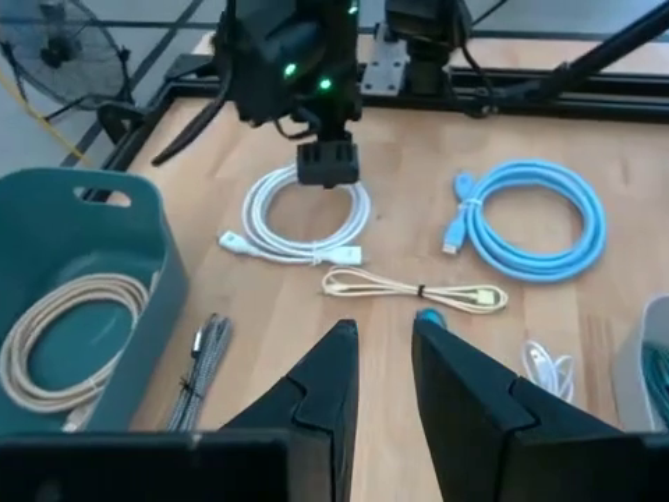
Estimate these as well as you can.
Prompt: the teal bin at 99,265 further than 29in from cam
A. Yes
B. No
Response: B. No

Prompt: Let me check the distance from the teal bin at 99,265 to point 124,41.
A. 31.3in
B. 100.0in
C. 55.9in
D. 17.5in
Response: B. 100.0in

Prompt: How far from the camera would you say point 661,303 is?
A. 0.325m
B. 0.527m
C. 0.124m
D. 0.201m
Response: A. 0.325m

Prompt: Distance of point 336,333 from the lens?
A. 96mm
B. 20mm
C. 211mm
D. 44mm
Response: A. 96mm

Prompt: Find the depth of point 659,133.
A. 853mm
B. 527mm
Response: B. 527mm

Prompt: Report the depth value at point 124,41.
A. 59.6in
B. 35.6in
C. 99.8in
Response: C. 99.8in

